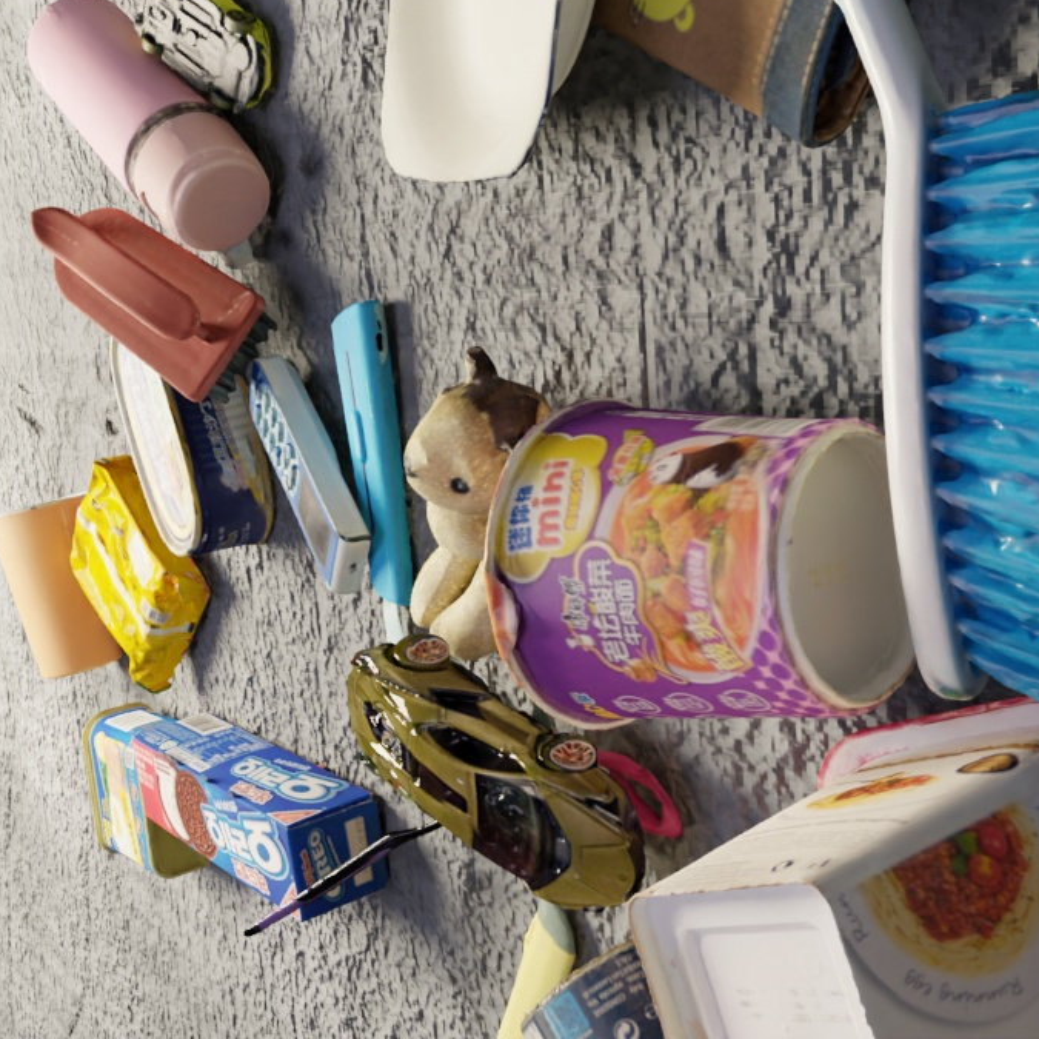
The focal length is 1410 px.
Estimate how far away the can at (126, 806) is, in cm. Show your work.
Edge pixels: (113, 707), (165, 877)
True span across the line of sight ≈ 11.8 cm
Span in pixels = sqrt((165 - 113)^2 + (877 - 707)^2) = 178 px
Distance = focal length * true span / span in pixels = 1410 * 11.8 / 178 = 93.5 cm
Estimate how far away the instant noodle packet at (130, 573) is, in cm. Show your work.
Edge pixels: (91, 470), (189, 646)
True span across the line of sight ≈ 13.0 cm
Span in pixels = sqrt((189 - 91)^2 + (646 - 470)^2) = 201 px
Distance = focal length * true span / span in pixels = 1410 * 13.0 / 201 = 91.2 cm
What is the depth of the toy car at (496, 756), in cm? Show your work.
Edge pixels: (351, 660), (644, 876)
True span across the line of sight ≈ 14.6 cm
Span in pixels = sqrt((644 - 351)^2 + (876 - 660)^2) = 364 px
Distance = focal length * true span / span in pixels = 1410 * 14.6 / 364 = 56.6 cm
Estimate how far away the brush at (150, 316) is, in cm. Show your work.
Edge pixels: (46, 207), (236, 363)
True span across the line of sight ≈ 12.9 cm
Span in pixels = sqrt((236 - 46)^2 + (363 - 207)^2) = 246 px
Distance = focal length * true span / span in pixels = 1410 * 12.9 / 246 = 73.9 cm
